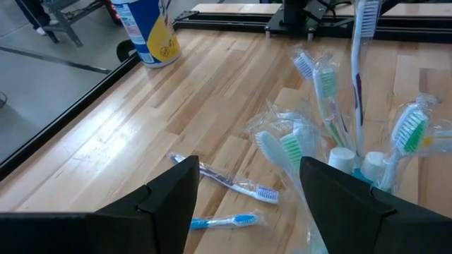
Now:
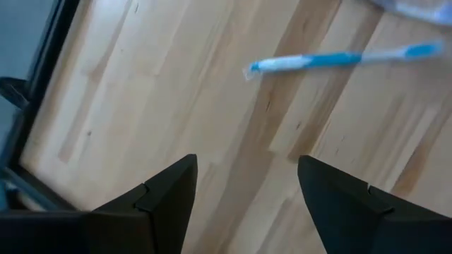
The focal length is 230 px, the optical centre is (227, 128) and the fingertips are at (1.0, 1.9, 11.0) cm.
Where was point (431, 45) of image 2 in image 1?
[254, 216]
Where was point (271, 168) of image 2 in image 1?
out of view
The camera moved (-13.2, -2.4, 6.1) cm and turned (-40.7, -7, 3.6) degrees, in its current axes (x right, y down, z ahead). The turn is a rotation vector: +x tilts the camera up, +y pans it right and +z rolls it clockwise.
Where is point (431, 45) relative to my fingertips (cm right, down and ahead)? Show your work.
Same point in image 1: (254, 216)
Lens distortion: small
With the camera's turn undone = (254, 216) rotated by (40.7, 7, -3.6) degrees = (284, 42)
Shift in x = 284 - 431 = -147 px
Pixels from centre = 284 - 227 = 57 px
Depth = (focal length * move right - pixels from centre * move ahead) / shift = (230 * (-13.2) - 57 * 6.1) / (-147) = (-3036 - 347.7) / (-147) = -3383.7 / (-147) = 23.0 cm
Right of the camera ≈ 20.8 cm
Down from the camera ≈ -8.5 cm
Offset = (right, down, depth) - fingertips = (20.8, -8.5, 23.0) - (1.0, 1.9, 11.0) = (19.8, -10.4, 12.0) cm
Between the fingers? no
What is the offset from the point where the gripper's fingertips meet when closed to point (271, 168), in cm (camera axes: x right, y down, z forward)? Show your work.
Same point in image 1: out of view, so can't triangulate
Depth ≈ 27.0 cm
Right of the camera = (x - centre x) * depth / focal length = (271 - 227) * 27.0 / 230 = 5.2 cm
Down from the camera = (y - centre y) * depth / focal length = (168 - 128) * 27.0 / 230 = 4.7 cm
Offset = (right, down, depth) - fingertips = (5.2, 4.7, 27.0) - (1.0, 1.9, 11.0) = (4.2, 2.8, 16.0) cm
Between the fingers? no
